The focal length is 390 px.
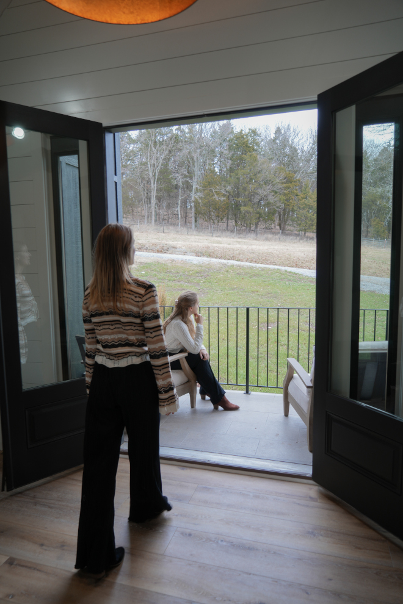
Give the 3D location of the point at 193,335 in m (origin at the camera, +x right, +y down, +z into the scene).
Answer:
(-0.08, 0.33, 3.84)

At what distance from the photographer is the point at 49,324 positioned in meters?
2.48

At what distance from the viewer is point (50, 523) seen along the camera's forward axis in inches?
76.9

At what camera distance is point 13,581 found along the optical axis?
1597 millimetres

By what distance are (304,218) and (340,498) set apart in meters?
5.59

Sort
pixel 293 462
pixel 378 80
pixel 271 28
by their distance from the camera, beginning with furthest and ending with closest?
1. pixel 293 462
2. pixel 271 28
3. pixel 378 80

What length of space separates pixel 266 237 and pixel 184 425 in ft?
15.9

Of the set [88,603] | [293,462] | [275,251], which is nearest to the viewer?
[88,603]

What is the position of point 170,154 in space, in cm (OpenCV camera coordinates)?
(-56, -268, 700)

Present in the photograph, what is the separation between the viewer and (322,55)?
2.11m

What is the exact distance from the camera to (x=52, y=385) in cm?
239

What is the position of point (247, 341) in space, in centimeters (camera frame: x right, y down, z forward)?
(48, 41, 399)

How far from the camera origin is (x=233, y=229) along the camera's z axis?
7.42 meters

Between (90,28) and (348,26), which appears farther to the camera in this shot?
(90,28)

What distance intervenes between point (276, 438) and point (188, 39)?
9.23 ft

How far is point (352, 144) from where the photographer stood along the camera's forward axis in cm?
204

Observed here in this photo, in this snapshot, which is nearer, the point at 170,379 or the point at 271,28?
the point at 170,379

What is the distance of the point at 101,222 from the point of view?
101 inches

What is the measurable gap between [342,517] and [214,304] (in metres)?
5.90

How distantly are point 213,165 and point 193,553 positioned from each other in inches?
251

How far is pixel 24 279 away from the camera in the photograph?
2346 mm

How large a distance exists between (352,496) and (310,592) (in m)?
0.65
